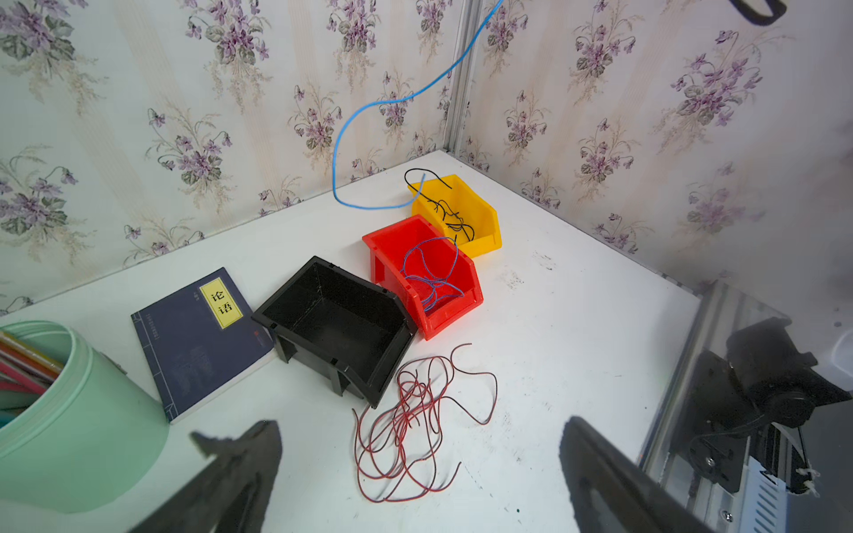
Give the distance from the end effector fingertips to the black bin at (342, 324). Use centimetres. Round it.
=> 38 cm, roughly.
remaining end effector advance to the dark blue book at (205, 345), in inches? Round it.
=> About 10 in along the axis.
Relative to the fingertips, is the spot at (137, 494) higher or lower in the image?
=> In the image, the spot at (137, 494) appears lower than the fingertips.
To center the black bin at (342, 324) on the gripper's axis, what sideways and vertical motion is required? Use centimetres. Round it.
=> To center the black bin at (342, 324) on the tool axis, the gripper moves 12 cm to the left and 20 cm down.
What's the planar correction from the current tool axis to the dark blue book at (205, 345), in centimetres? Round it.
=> The gripper should go 29 cm to the left and 19 cm down.
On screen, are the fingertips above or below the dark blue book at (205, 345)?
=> The fingertips appear below the dark blue book at (205, 345) in the 2D image.
